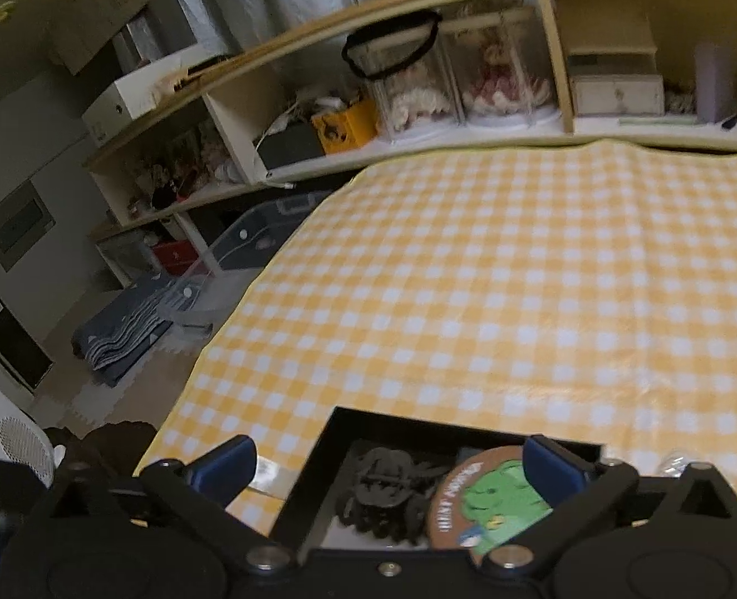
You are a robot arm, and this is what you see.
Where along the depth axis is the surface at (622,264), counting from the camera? 0.387m
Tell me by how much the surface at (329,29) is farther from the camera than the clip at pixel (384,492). 0.344m
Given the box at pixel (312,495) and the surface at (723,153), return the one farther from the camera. The surface at (723,153)
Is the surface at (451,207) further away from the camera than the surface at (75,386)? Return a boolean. False
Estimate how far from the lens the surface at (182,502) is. 0.067m
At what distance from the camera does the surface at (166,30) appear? 1.014m
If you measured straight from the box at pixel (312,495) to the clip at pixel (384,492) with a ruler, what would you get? 0.056m
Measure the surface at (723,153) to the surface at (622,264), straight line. 0.364m
